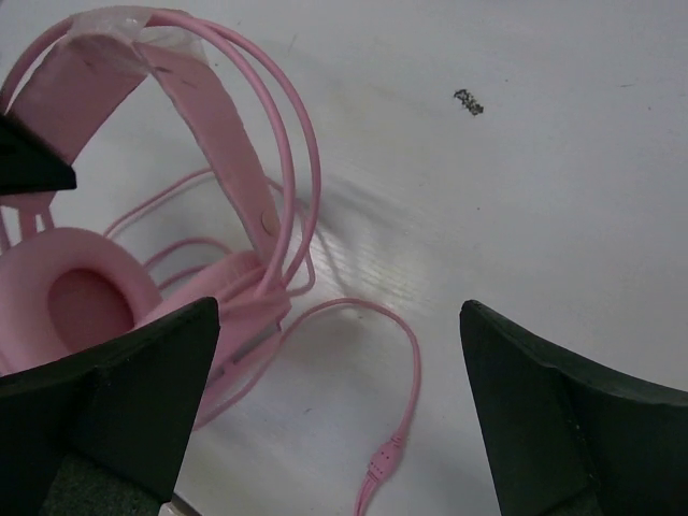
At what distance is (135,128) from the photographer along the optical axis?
15.97 inches

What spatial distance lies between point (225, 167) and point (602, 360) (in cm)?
26.8

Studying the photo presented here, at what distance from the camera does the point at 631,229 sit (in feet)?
0.969

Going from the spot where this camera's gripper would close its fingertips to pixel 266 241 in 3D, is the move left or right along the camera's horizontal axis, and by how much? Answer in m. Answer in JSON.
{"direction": "left", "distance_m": 0.036}

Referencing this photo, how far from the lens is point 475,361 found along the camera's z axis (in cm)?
13.0

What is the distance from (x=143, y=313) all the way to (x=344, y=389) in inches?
5.85

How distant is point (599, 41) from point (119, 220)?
43.5cm

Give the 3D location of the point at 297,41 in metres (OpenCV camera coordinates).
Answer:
(-0.052, -0.198, 0.389)

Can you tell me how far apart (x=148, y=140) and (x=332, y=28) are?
7.96 inches

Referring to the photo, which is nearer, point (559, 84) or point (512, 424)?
point (512, 424)

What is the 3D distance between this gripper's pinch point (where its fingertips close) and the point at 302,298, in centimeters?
18.9

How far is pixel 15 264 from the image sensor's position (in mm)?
209

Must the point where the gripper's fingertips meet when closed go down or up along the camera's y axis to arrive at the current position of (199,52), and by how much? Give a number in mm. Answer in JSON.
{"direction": "up", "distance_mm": 123}

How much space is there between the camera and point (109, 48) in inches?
8.06

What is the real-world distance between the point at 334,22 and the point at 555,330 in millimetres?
323

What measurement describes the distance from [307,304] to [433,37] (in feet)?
0.824

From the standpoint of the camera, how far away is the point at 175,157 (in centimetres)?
38.9

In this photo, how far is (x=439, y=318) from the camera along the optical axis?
1.016 ft

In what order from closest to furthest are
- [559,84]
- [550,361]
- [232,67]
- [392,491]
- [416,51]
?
[550,361] < [392,491] < [559,84] < [416,51] < [232,67]

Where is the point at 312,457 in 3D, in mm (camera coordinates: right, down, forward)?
(-30, 148, 307)

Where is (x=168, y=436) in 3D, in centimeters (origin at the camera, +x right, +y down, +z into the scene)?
(-4.9, 4.8, 11.0)

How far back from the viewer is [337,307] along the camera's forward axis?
1.073 ft

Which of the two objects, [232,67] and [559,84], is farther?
[232,67]

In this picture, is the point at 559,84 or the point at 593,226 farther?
the point at 559,84

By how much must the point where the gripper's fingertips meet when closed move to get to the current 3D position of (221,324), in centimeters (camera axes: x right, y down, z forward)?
(-5.2, 1.1, 3.7)

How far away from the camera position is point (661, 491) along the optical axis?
5.6cm

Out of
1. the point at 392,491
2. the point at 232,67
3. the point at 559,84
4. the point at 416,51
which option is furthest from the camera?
the point at 232,67
